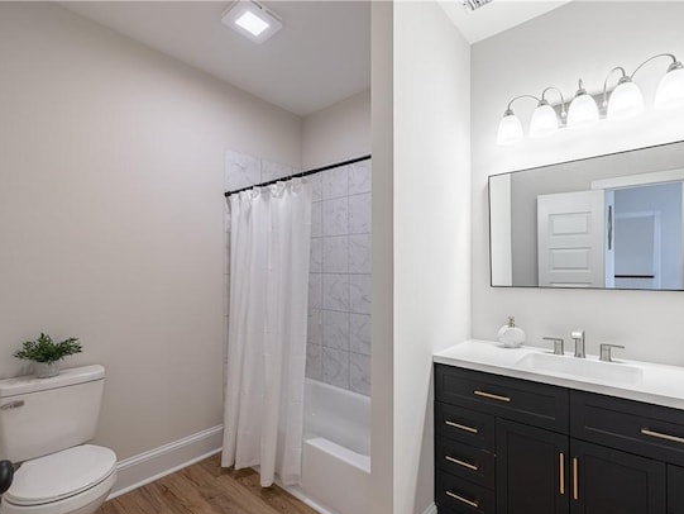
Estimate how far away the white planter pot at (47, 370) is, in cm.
189.2
